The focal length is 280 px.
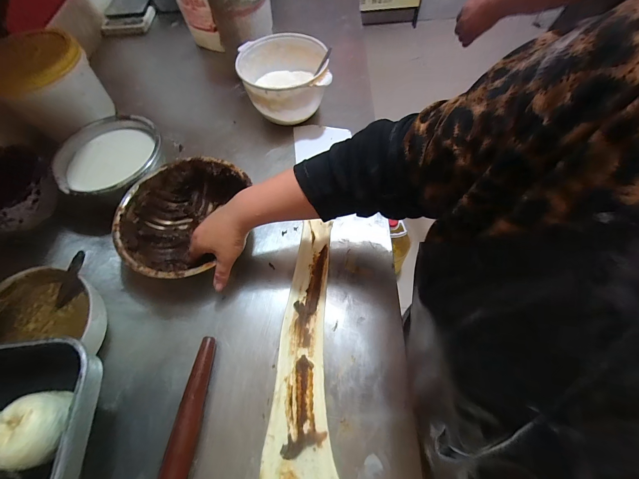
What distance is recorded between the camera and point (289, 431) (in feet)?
1.236

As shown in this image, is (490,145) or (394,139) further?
(394,139)

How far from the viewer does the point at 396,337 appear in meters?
0.425

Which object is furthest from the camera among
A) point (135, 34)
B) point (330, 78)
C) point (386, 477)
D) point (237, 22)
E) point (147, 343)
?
point (135, 34)

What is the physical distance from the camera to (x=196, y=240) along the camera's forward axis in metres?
0.410

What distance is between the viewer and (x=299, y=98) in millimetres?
564

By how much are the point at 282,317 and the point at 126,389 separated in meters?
0.240

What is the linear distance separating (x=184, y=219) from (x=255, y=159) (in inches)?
7.48

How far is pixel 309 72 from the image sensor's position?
66.6 centimetres

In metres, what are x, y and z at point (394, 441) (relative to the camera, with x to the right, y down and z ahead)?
(0.096, 0.260, 0.364)

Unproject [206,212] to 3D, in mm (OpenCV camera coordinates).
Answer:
(-219, -52, 550)

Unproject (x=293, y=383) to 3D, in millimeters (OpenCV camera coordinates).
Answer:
(-38, 205, 403)

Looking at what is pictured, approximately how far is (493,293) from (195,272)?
369 mm

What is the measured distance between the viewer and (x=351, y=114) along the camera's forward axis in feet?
2.219

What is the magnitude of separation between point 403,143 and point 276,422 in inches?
15.03

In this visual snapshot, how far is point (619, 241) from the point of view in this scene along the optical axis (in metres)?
0.144

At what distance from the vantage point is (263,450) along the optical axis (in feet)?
1.208

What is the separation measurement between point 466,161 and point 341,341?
0.310 meters

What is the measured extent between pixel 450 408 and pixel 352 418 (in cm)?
18.5

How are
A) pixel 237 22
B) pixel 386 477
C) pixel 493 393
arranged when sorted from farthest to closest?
pixel 237 22 > pixel 386 477 > pixel 493 393

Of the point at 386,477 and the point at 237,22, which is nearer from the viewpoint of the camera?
the point at 386,477

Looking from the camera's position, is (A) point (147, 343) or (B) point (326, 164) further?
(A) point (147, 343)

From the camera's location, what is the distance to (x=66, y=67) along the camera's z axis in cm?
58.1
